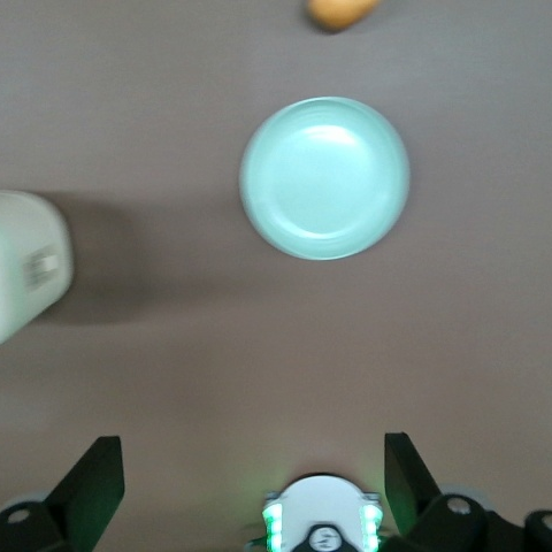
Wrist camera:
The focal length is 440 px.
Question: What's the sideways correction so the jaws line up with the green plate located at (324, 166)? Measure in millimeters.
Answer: Maybe 56 mm right.

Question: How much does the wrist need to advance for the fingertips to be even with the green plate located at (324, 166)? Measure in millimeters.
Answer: It's 422 mm.

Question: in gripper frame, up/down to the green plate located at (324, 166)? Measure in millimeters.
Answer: About 139 mm up.

